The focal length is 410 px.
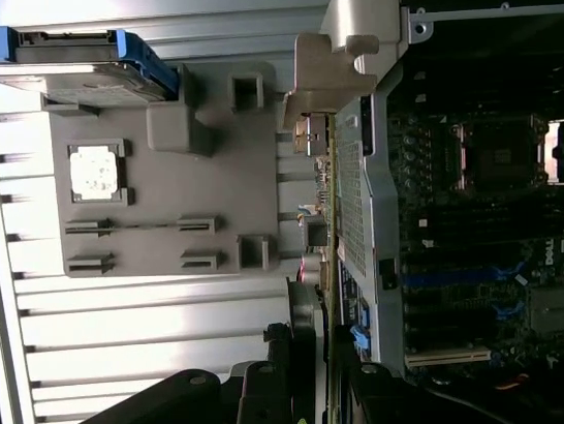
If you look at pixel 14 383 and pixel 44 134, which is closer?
pixel 44 134

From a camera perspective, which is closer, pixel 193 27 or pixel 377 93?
pixel 377 93

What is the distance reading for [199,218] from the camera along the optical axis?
1.268 ft

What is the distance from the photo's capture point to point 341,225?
37.3 cm

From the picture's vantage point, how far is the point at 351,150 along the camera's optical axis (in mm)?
294

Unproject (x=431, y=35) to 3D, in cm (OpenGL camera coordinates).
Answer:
(8.8, 10.4, -23.8)

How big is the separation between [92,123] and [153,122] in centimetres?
17.1

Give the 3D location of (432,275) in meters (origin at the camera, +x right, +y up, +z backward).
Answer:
(0.150, -0.063, -0.402)

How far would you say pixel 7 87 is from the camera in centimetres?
40.0

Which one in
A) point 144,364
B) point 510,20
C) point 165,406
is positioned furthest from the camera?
point 144,364

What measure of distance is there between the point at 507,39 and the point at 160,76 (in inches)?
11.02

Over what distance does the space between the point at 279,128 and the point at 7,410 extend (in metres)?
0.418

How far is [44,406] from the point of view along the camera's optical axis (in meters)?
0.438

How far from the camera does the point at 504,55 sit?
0.374m

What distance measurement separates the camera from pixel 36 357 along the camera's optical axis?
43.2cm

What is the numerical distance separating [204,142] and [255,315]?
0.190 metres

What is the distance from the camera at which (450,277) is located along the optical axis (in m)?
0.402

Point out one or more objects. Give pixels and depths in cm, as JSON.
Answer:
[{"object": "gpu", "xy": [304, 326], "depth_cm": 14.4}, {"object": "motherboard", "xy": [495, 222], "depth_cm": 39.6}]
